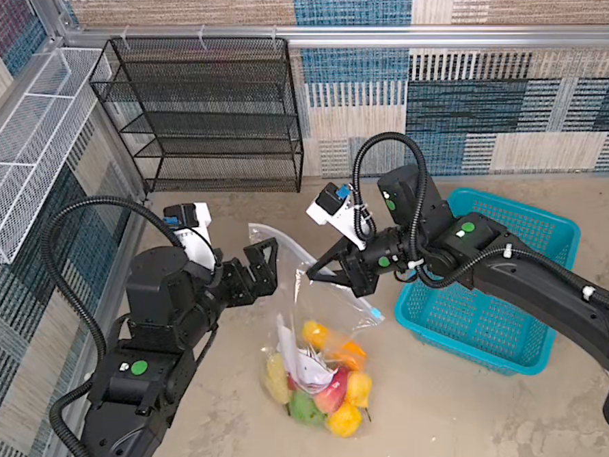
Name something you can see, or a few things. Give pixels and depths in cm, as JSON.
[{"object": "black wire mesh shelf", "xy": [182, 107], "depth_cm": 110.3}]
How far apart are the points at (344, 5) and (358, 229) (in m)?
0.48
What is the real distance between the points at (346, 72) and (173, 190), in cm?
49.3
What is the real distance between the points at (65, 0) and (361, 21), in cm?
52.2
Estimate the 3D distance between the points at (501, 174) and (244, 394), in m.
0.78
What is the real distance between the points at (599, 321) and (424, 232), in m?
0.22
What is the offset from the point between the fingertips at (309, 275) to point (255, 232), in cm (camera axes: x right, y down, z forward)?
-8.8, -6.2, 5.0
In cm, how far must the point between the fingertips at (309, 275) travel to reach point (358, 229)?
12.2
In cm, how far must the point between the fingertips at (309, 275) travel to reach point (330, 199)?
13.7
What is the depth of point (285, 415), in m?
0.86
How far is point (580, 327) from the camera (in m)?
0.52
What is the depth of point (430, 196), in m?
0.63
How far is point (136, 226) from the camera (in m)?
1.21
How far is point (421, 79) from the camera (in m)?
1.07
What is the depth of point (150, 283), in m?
0.51
